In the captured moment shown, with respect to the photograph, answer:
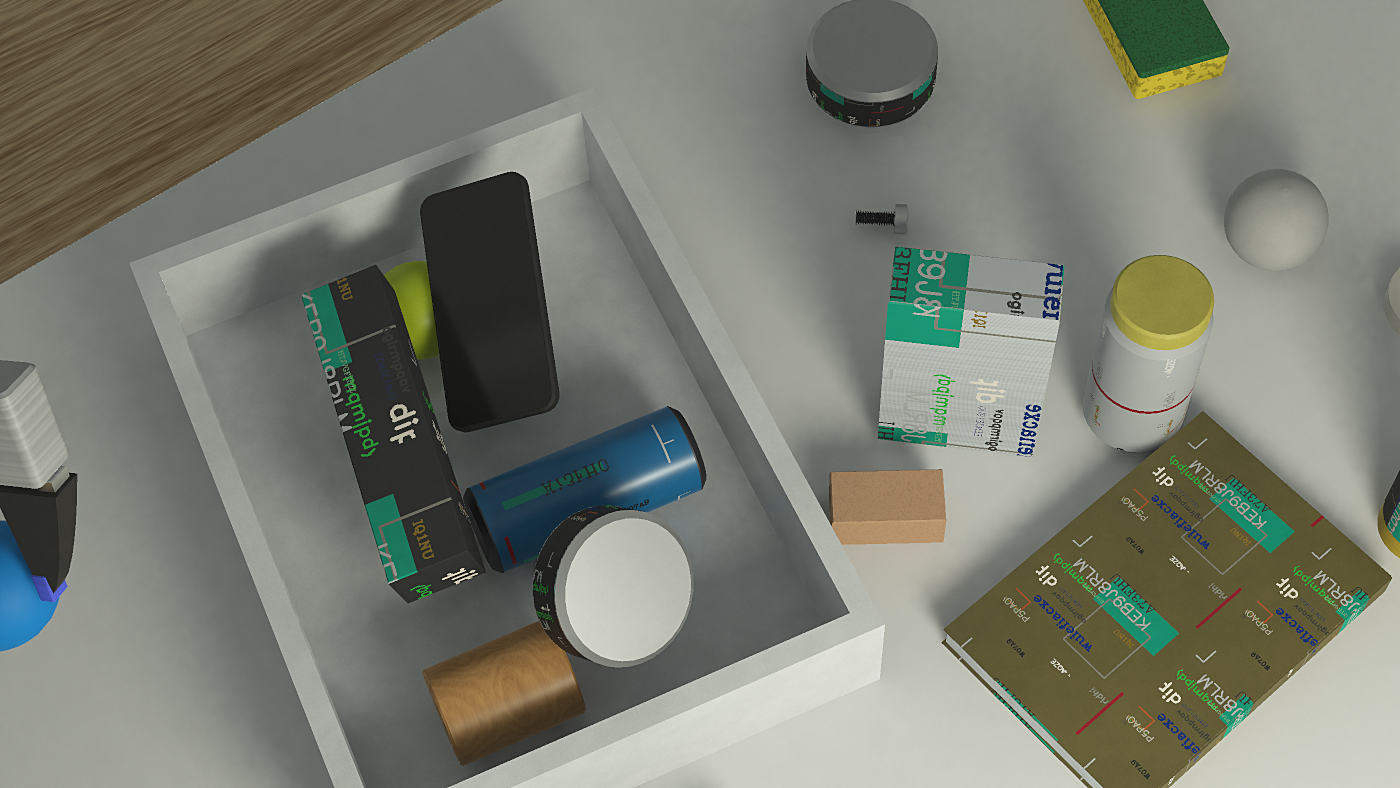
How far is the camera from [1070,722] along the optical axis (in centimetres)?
124.5

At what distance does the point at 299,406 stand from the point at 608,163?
9.40 inches

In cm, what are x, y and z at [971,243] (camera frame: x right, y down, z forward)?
(17.1, -9.5, 142.6)

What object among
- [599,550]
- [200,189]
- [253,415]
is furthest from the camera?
[200,189]

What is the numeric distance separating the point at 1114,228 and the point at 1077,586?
0.26m

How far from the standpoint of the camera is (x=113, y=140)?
7.600 ft

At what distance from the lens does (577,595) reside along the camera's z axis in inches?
47.23

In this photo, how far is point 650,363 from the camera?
1387mm

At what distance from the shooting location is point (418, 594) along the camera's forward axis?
126.5cm

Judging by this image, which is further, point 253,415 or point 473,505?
point 253,415

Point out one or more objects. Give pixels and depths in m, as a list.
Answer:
- cylinder (503, 692): 1.223 m
- can (871, 62): 1.456 m

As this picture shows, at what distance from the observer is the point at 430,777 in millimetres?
1258

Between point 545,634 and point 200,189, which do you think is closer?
point 545,634

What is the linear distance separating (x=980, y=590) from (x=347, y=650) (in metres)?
0.36

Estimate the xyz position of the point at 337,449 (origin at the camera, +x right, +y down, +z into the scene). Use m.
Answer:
(-0.218, 0.033, 1.363)

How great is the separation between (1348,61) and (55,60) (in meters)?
1.42

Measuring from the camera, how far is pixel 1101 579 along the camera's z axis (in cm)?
128.7

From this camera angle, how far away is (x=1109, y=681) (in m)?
1.26
